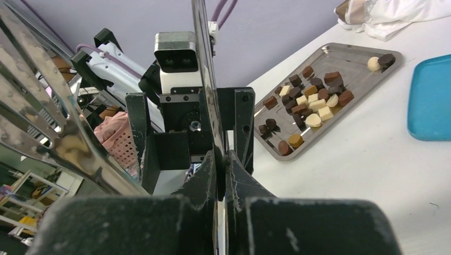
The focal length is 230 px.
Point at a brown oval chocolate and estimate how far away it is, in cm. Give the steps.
Position in the image: (347, 96)
Edge pixels: (339, 104), (351, 92)
Apparent span = √((351 − 339)² + (104 − 92)²) = 17 px
True span ≈ 3.6 cm
Depth = focal length × true span ÷ apparent span = 230 × 3.6 ÷ 17 = 48.7 cm
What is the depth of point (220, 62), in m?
0.82
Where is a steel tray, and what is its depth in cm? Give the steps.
Position in the image: (343, 58)
Edge pixels: (261, 143), (370, 47)
Apparent span = √((370 − 261)² + (143 − 47)²) = 145 px
True span ≈ 34.5 cm
Depth = focal length × true span ÷ apparent span = 230 × 34.5 ÷ 145 = 54.7 cm
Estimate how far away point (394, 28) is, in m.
0.54
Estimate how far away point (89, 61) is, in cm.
43.5
